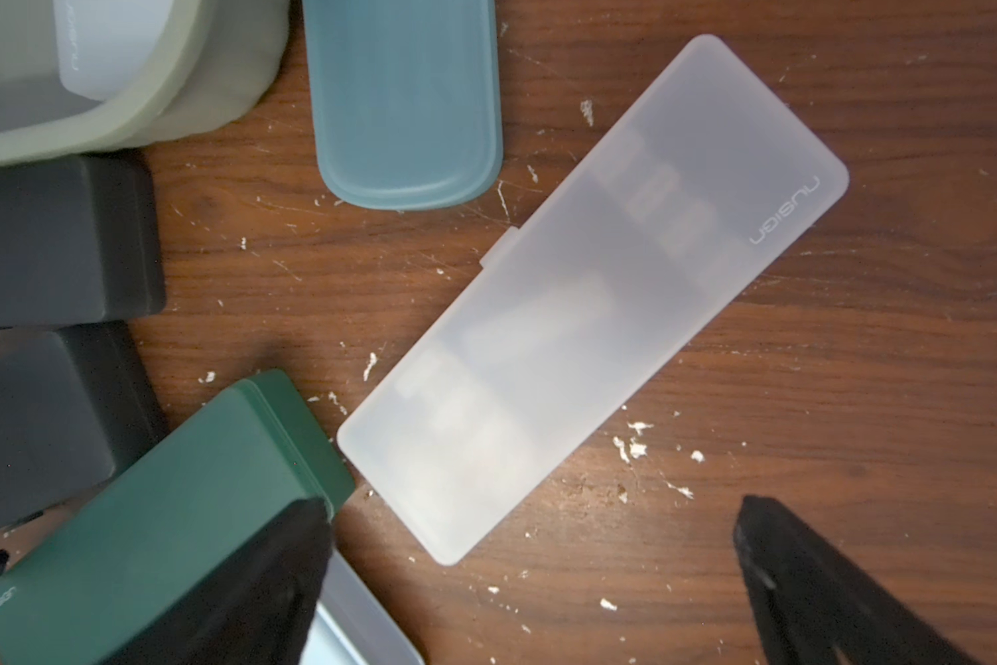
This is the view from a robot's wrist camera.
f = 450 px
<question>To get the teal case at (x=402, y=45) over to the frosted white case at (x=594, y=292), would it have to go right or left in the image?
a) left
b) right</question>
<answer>b)</answer>
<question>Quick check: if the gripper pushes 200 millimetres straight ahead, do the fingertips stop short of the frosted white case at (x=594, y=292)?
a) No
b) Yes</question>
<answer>a)</answer>
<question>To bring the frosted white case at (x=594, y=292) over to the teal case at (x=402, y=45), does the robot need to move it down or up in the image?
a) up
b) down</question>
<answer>a)</answer>
